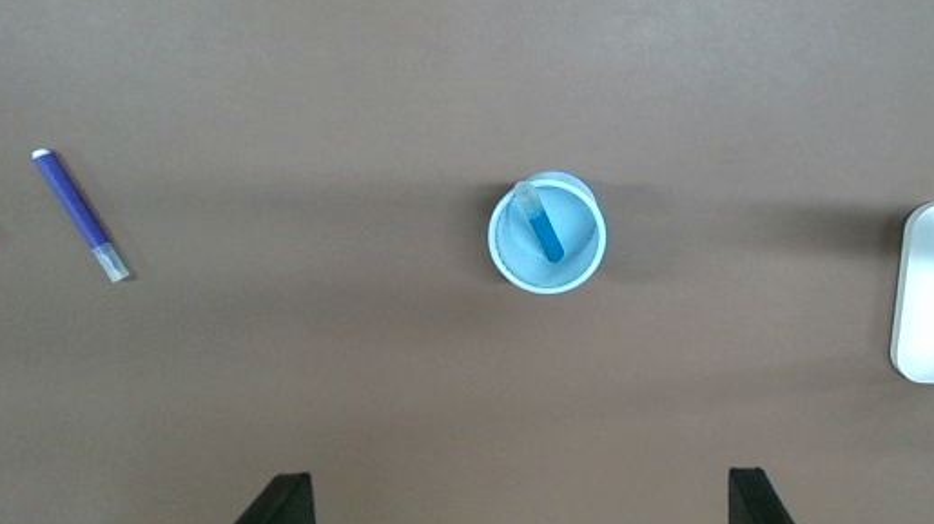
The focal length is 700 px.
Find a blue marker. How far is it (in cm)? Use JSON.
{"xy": [46, 160], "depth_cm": 62.1}
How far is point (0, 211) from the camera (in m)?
0.641
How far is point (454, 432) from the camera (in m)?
0.677
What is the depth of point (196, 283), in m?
0.651
